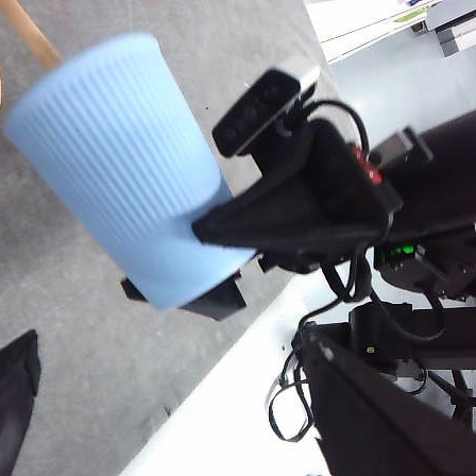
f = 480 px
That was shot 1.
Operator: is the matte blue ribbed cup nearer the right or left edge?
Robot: left
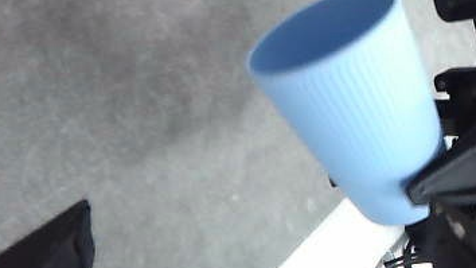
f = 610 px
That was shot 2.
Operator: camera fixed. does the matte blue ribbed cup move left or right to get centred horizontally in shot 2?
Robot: left
